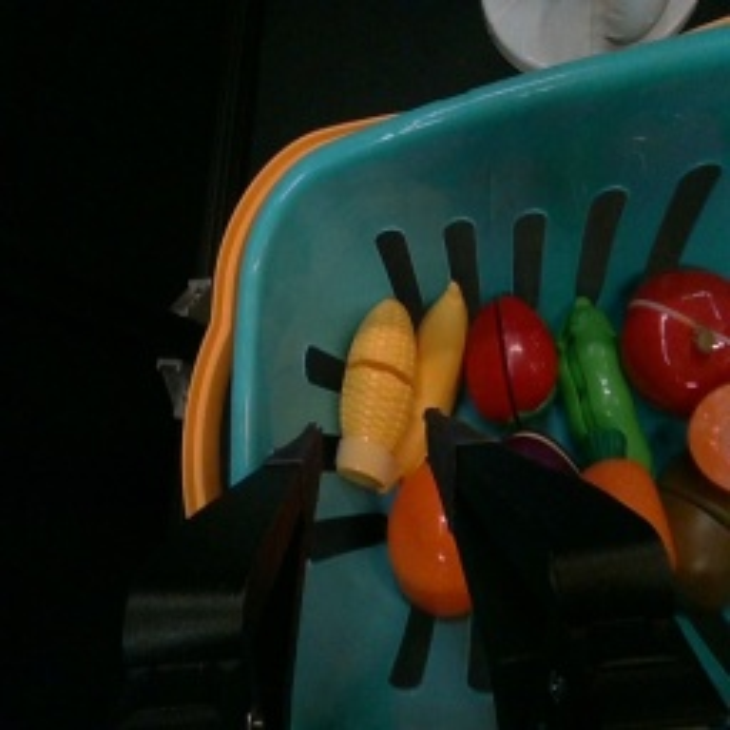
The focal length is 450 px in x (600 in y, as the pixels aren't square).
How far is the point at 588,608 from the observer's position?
0.07m

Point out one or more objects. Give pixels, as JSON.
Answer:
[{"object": "tomato", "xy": [509, 363]}, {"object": "teal basket", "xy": [568, 175]}, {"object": "corn", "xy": [397, 392]}]

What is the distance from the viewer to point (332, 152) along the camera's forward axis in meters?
0.17

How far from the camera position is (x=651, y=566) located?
0.07m

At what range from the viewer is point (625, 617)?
0.07m

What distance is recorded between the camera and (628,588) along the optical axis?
2.81 inches

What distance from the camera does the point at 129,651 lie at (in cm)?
6.8

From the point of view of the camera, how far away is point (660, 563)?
0.237 ft

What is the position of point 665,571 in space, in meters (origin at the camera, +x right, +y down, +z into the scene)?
(0.049, 0.025, 0.072)

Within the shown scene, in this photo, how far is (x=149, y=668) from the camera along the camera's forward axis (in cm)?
6.9
